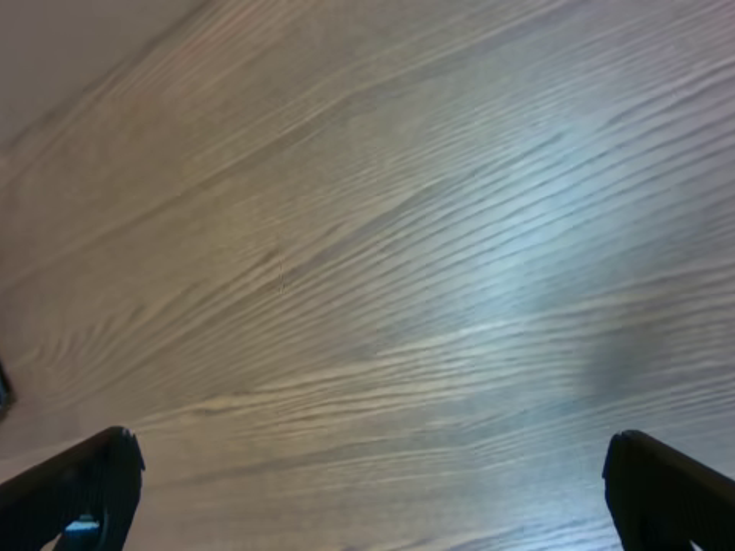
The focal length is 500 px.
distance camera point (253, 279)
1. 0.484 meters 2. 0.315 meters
1
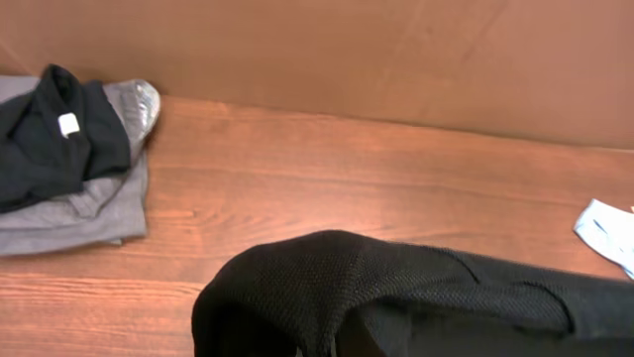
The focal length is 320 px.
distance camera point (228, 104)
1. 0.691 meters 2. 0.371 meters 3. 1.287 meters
1
